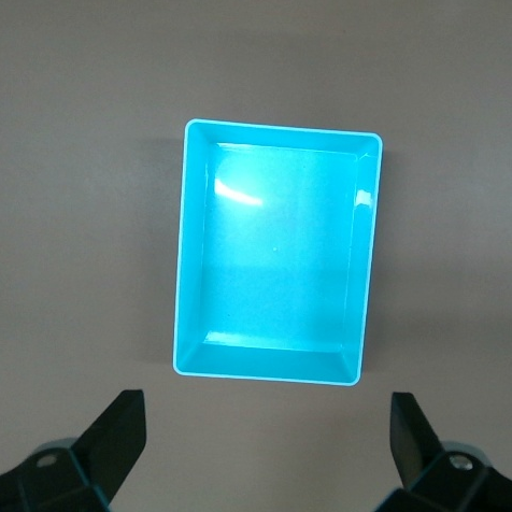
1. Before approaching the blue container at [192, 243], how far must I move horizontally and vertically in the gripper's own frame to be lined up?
Left 128 millimeters, up 47 millimeters.
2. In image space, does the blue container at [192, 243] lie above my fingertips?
Yes.
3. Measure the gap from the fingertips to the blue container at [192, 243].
~427 millimeters.
